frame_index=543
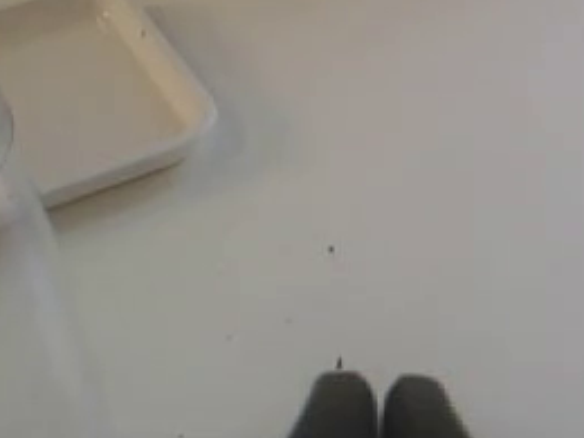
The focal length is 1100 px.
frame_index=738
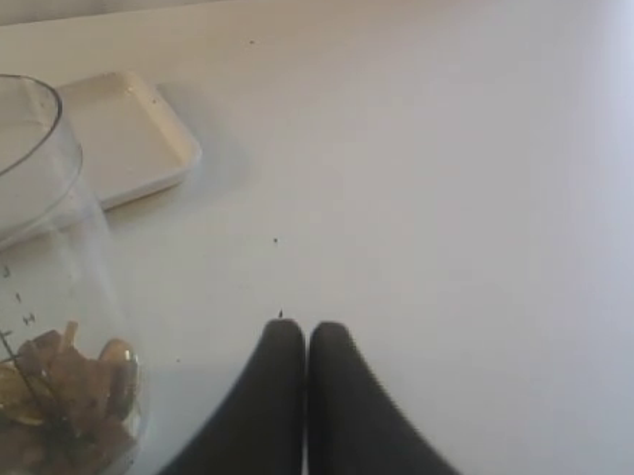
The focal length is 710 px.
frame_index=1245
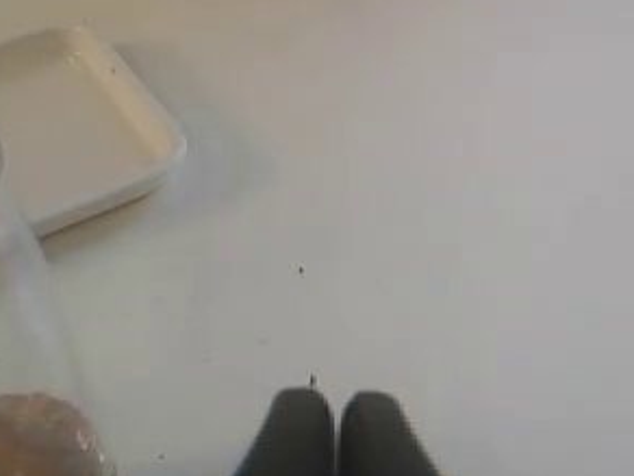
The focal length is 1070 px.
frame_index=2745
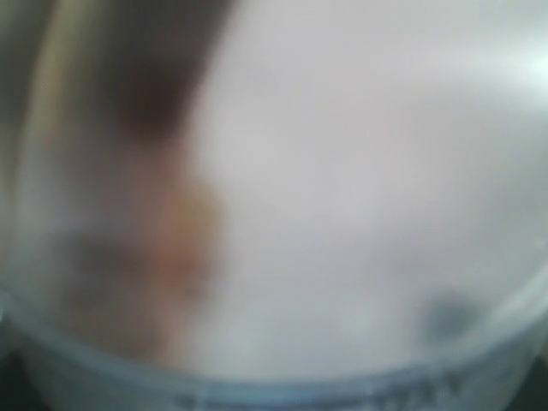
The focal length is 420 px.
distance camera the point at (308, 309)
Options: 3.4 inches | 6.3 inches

3.4 inches

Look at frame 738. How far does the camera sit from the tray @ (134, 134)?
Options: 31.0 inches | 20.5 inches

20.5 inches

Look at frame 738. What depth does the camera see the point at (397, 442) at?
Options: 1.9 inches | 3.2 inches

3.2 inches

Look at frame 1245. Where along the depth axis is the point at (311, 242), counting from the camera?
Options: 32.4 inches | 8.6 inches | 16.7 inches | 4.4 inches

16.7 inches

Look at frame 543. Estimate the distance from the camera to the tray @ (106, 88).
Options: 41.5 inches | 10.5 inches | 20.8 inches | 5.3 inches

20.8 inches

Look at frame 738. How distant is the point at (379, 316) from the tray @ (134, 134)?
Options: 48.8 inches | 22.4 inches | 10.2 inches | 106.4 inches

10.2 inches

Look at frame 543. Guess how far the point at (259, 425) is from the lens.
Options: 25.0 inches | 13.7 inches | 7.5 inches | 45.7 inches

13.7 inches

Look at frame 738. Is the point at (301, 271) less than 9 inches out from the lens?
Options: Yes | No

No

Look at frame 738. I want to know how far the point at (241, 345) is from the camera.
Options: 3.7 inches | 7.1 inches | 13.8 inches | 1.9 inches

13.8 inches

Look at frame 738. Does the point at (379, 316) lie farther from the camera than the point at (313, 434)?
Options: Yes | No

Yes

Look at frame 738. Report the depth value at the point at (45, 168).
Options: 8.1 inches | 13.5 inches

8.1 inches

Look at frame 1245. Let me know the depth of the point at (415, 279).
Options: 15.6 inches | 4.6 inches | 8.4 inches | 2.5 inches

15.6 inches

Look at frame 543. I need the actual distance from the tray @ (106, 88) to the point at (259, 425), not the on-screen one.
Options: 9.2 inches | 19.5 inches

9.2 inches

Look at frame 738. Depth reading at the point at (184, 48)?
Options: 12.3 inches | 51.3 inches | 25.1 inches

25.1 inches

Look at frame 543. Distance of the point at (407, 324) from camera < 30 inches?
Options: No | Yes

Yes

